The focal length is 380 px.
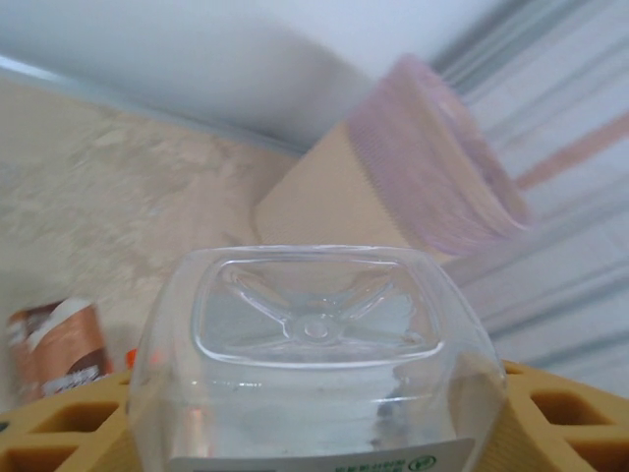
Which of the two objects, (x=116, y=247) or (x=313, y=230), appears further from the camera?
(x=313, y=230)

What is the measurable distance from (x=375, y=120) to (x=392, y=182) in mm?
73

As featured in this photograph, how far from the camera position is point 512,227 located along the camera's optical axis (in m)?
0.39

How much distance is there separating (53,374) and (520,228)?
42.8 cm

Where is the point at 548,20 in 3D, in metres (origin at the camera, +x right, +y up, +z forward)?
(0.424, 0.379, 0.675)

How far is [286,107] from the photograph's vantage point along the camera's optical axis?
0.78m

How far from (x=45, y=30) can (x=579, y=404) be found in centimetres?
63.0

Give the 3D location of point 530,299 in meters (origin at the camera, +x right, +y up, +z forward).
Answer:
(0.399, -0.120, 0.690)

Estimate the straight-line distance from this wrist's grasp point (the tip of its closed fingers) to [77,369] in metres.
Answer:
0.24

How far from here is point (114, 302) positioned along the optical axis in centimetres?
36.8

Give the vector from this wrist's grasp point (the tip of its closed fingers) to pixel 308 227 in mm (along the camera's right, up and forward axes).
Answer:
(-4, 42, 410)

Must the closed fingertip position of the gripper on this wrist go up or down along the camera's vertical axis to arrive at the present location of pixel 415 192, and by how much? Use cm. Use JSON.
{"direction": "up", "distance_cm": 7.8}

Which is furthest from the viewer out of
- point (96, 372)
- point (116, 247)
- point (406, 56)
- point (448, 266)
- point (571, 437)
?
point (448, 266)

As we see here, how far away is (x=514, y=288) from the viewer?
70.7cm

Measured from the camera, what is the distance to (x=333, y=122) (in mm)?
877

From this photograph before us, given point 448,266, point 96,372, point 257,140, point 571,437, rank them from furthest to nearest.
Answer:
1. point 448,266
2. point 257,140
3. point 96,372
4. point 571,437

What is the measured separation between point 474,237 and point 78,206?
416 mm

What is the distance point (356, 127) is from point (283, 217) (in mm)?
161

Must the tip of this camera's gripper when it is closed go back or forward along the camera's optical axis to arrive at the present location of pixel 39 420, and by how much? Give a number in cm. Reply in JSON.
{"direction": "back", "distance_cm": 2.6}

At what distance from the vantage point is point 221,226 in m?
0.52

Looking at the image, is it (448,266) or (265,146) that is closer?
(265,146)

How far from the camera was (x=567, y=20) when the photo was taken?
0.67m

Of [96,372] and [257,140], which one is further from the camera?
[257,140]

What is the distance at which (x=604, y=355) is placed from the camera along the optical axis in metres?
0.62

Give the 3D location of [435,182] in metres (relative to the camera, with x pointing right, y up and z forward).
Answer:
(0.129, 0.052, 0.393)

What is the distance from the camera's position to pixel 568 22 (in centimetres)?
66.7
